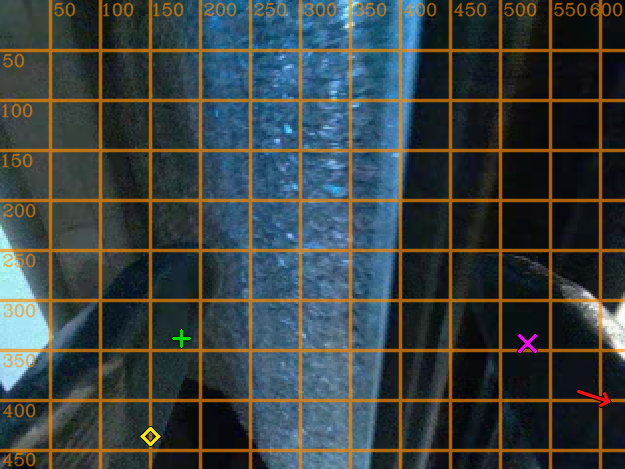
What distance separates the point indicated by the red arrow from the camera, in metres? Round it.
about 0.06 m
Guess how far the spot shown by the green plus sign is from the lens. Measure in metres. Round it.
about 0.08 m
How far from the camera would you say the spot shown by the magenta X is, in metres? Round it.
about 0.08 m
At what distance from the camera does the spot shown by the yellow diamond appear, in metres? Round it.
about 0.07 m
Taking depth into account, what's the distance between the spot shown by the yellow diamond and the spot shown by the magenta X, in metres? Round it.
about 0.07 m
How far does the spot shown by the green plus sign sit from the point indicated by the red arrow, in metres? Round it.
about 0.08 m
